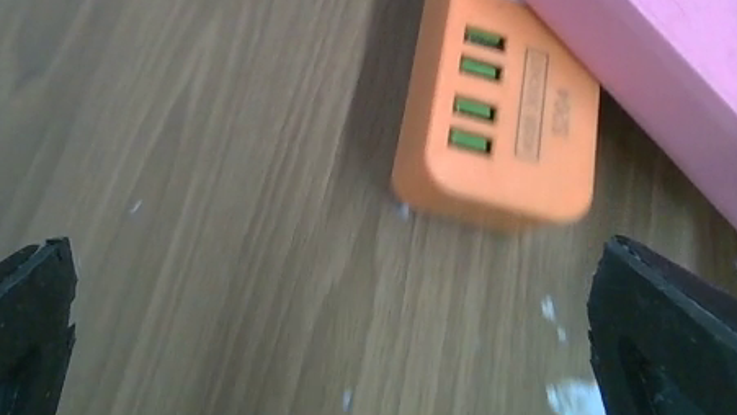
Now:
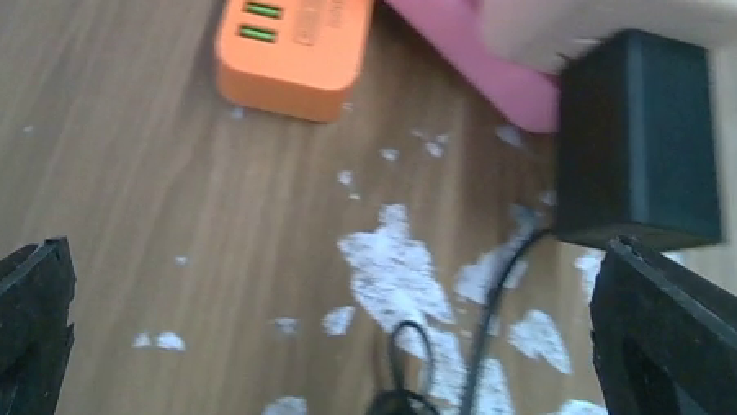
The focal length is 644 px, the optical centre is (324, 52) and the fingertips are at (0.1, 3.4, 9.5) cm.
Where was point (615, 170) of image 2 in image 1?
out of view
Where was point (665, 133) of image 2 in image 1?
out of view
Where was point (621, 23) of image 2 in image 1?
out of view
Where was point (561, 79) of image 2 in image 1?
out of view
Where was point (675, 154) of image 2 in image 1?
out of view
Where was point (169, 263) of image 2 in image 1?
[329, 401]
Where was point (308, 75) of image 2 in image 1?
[535, 202]
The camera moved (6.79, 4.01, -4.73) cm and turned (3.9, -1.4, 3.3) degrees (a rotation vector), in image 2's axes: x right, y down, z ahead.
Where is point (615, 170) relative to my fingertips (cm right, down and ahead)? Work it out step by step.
In image 1: out of view, so can't triangulate
Depth ~ 14.7 cm
Right of the camera = (x - centre x) * depth / focal length = (615 - 324) * 14.7 / 644 = 6.6 cm
Down from the camera = (y - centre y) * depth / focal length = (170 - 52) * 14.7 / 644 = 2.7 cm
Offset = (right, down, depth) - fingertips = (6.6, 2.7, 14.7) - (0.1, 3.4, 9.5) = (6.5, -0.7, 5.2) cm
Would the fingertips close on that exact spot? no
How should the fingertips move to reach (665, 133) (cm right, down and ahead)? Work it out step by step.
In image 1: out of view, so can't triangulate
Depth ~ 14.7 cm
Right of the camera = (x - centre x) * depth / focal length = (665 - 324) * 14.7 / 644 = 7.8 cm
Down from the camera = (y - centre y) * depth / focal length = (133 - 52) * 14.7 / 644 = 1.8 cm
Offset = (right, down, depth) - fingertips = (7.8, 1.8, 14.7) - (0.1, 3.4, 9.5) = (7.7, -1.6, 5.2) cm
Would the fingertips close on that exact spot? no
